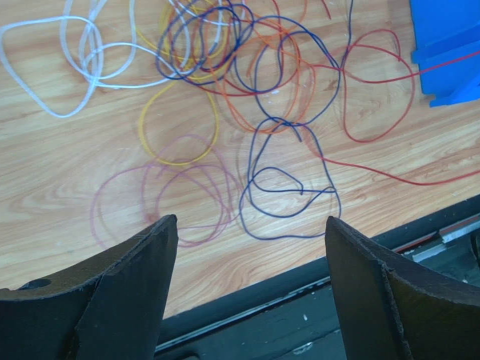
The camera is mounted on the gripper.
How far laterally do the gripper fingers have to travel to be aligned with the blue bin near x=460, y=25, in inches? Digits only. Count right as positive.
Answer: +8.8
Going 19 in along the direction the fingers point: short of the blue bin still?
Answer: No
